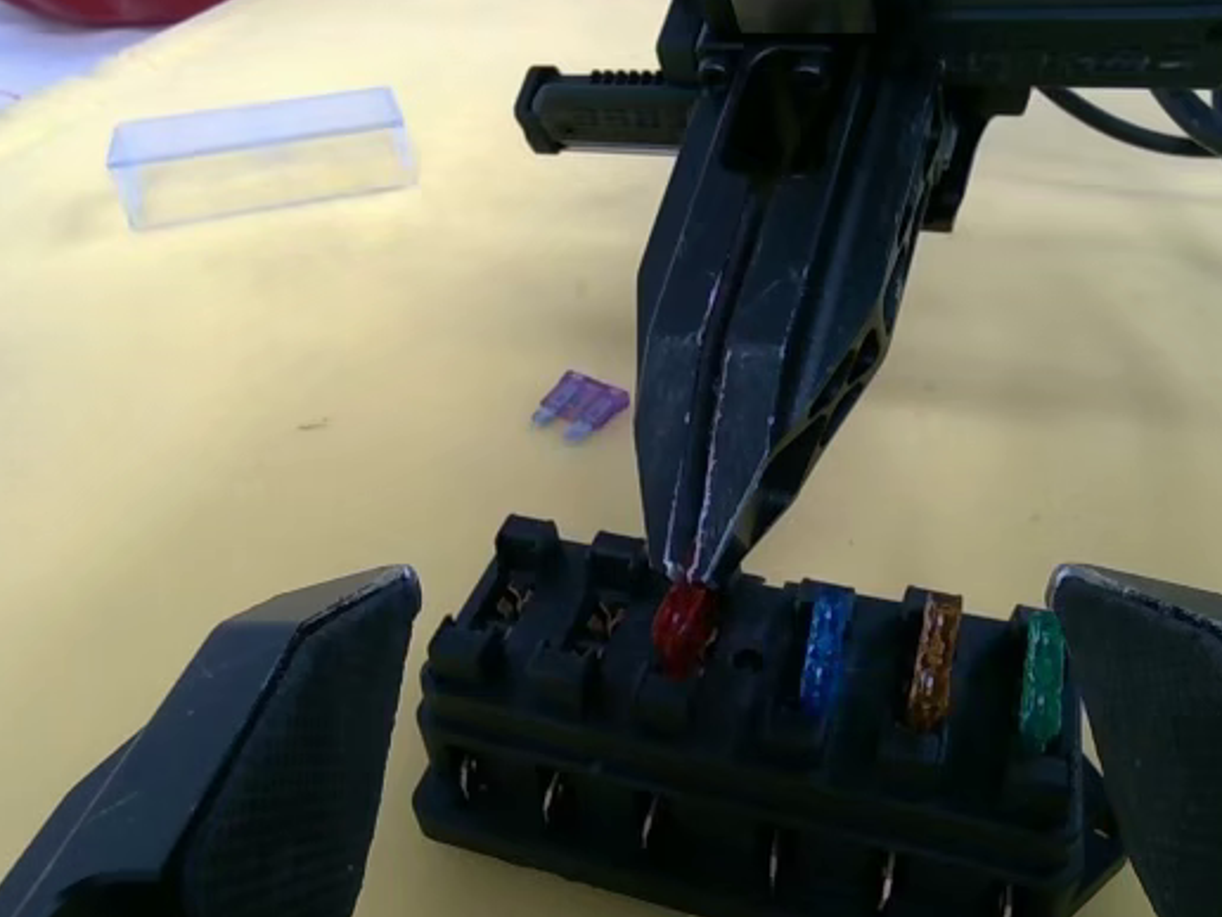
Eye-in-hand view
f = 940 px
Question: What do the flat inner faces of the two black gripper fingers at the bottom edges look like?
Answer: They have a fine grid-like texture.

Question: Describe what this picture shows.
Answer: A black robot gripper holds a red fuse at a black fuse block on a yellowish surface, with a loose purple fuse and a clear plastic cover lying behind it.

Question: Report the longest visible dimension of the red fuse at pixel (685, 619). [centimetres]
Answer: 1.3 cm

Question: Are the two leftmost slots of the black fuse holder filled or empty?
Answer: Both of those slots are empty, with metal contacts showing inside.

